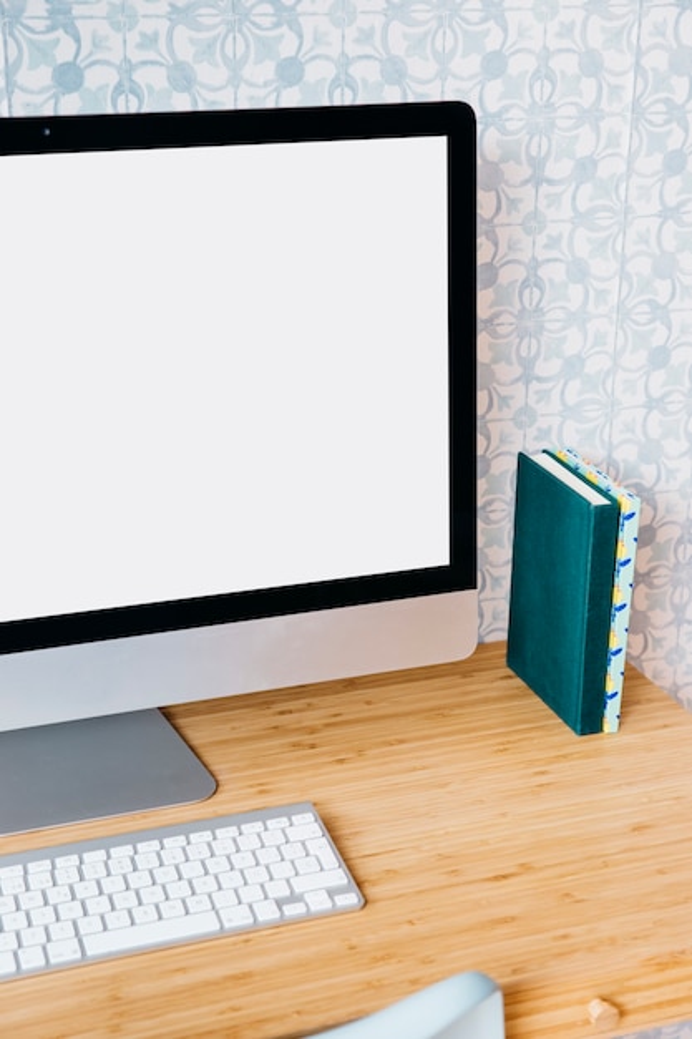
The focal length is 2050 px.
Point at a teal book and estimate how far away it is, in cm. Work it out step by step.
Location: (563, 588)
Endpoints: (550, 455), (579, 734)
Apparent size = √((579 - 550)² + (734 - 455)²) = 281 px
True size ≈ 21.7 cm
Depth = focal length · true size / apparent size = 2050 · 21.7 / 281 = 158.3 cm
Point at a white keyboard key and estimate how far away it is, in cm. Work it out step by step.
Location: (151, 933)
Endpoints: (85, 946), (218, 921)
Apparent size = √((218 - 85)² + (946 - 921)²) = 135 px
True size ≈ 8.8 cm
Depth = focal length · true size / apparent size = 2050 · 8.8 / 135 = 133.6 cm
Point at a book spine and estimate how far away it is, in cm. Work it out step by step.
Location: (619, 581)
Endpoints: (603, 472), (616, 731)
Apparent size = √((616 - 603)² + (731 - 472)²) = 259 px
True size ≈ 19.7 cm
Depth = focal length · true size / apparent size = 2050 · 19.7 / 259 = 155.9 cm
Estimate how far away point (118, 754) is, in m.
1.524
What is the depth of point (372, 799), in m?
1.486
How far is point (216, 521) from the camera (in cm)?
145.7
